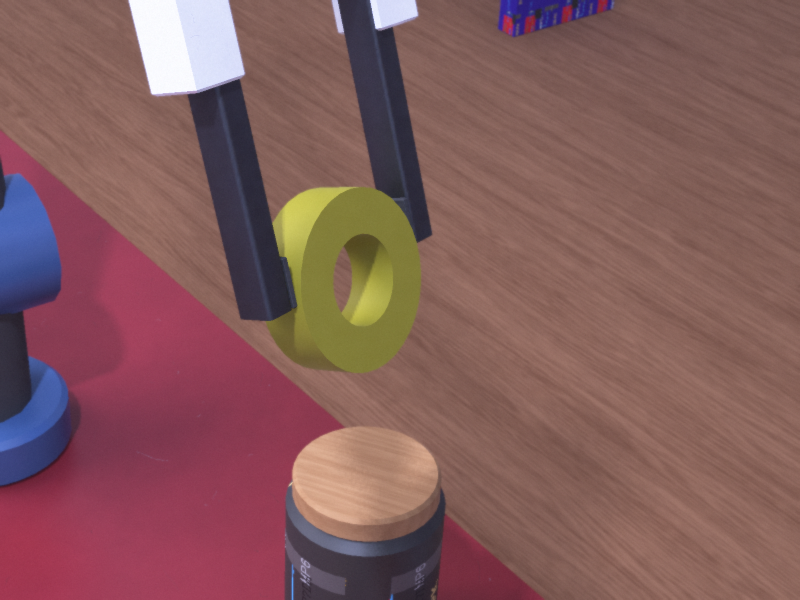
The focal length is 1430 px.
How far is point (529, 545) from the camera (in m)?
1.809
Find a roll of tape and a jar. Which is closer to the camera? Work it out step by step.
Roll of tape: pixel (374, 279), depth ≈ 50.8 cm
Jar: pixel (364, 518), depth ≈ 70.7 cm
Compare the depths: 50.8 < 70.7
Closer: roll of tape
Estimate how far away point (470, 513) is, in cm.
185.3
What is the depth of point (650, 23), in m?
3.276
